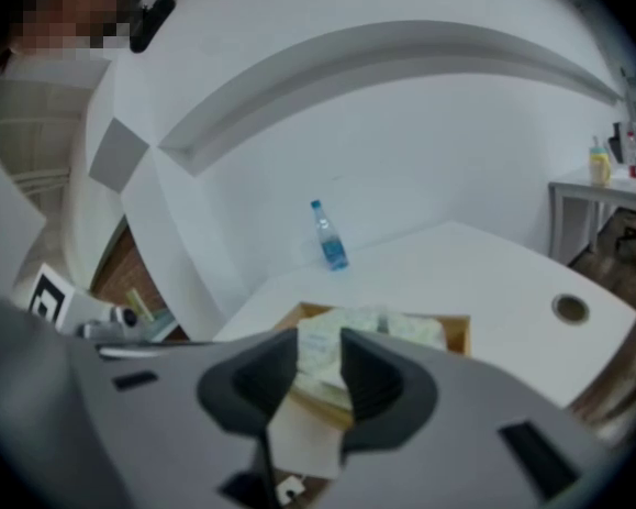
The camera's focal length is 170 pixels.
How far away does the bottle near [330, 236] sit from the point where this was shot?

around 0.493 metres

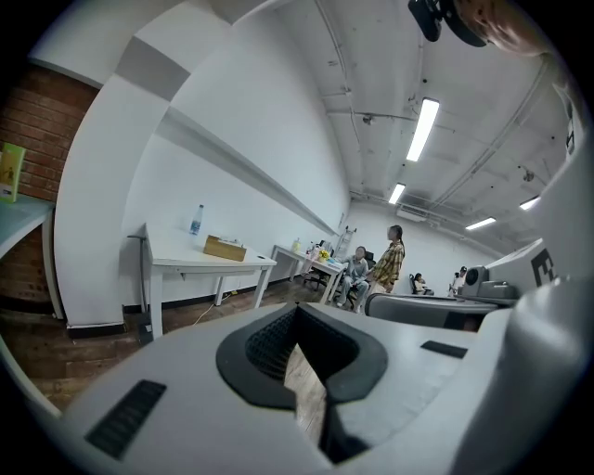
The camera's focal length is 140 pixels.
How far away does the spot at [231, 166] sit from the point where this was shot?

around 1.067 metres

